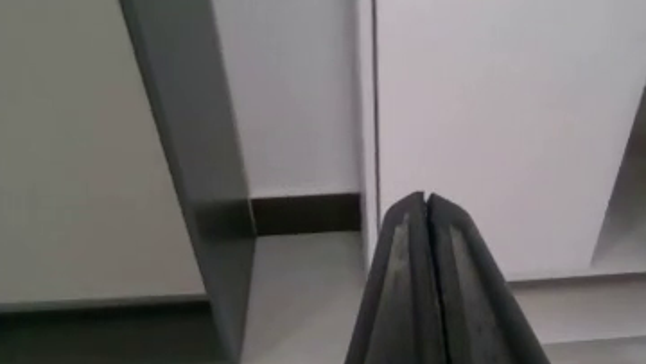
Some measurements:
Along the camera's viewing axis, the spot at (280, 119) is 89.2 centimetres out.
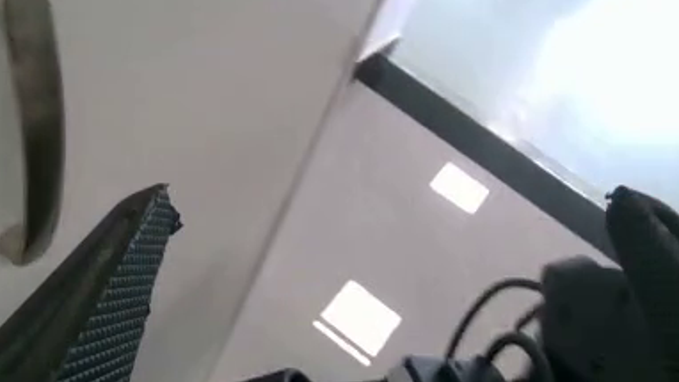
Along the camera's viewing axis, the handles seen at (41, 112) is 15.1 centimetres out.
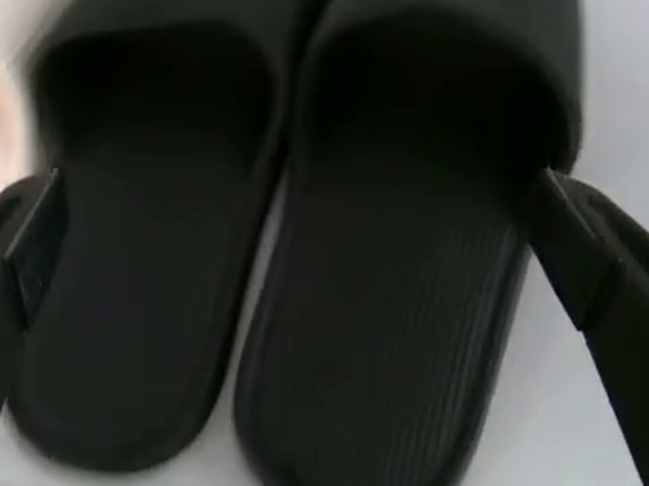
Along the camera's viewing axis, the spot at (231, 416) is 25.8 centimetres out.
